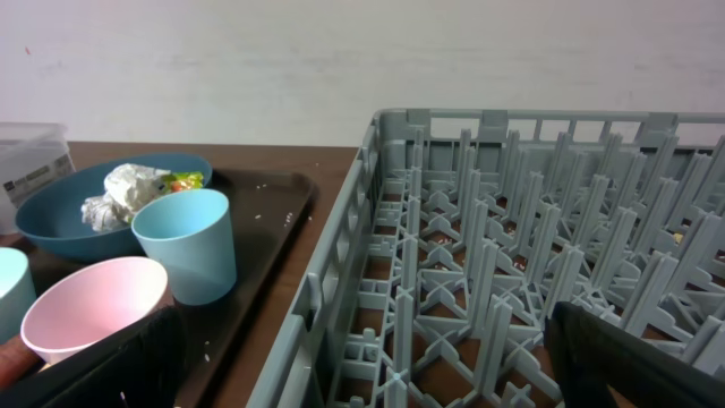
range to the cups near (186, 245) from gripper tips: 23 centimetres
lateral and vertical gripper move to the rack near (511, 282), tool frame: 13 centimetres right, then 12 centimetres down
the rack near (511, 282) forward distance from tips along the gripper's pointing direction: 19 centimetres
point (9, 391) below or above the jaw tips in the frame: below
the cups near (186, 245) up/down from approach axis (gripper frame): 7 centimetres down
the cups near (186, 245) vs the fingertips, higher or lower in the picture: higher
